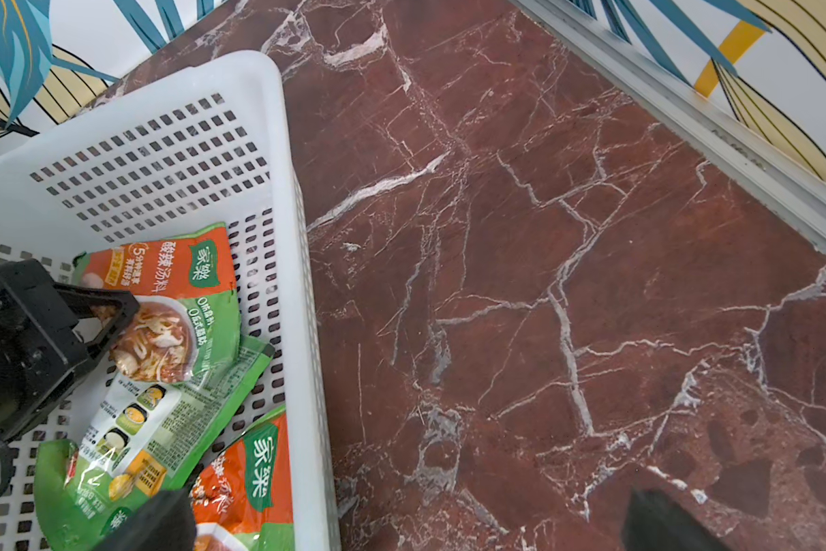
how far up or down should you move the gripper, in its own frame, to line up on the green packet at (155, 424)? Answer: Down by 150mm
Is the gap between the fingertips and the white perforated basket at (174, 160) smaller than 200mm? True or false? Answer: False
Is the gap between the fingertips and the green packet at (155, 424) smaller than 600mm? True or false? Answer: True
